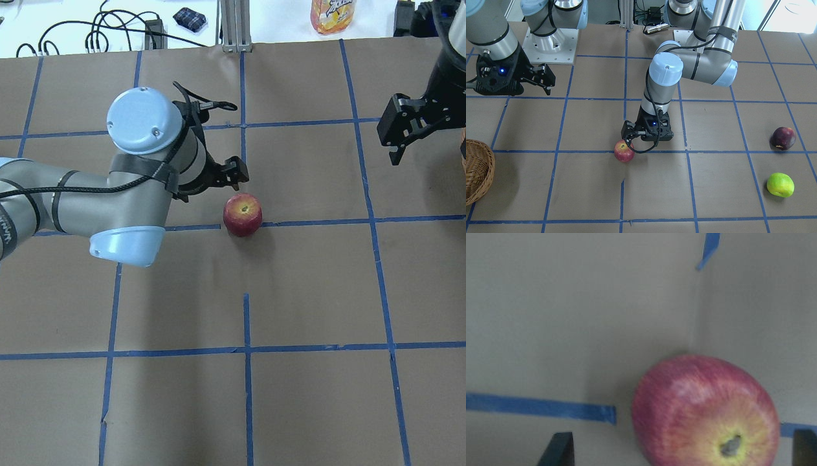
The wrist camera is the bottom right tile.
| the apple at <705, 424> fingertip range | 1.7 centimeters |
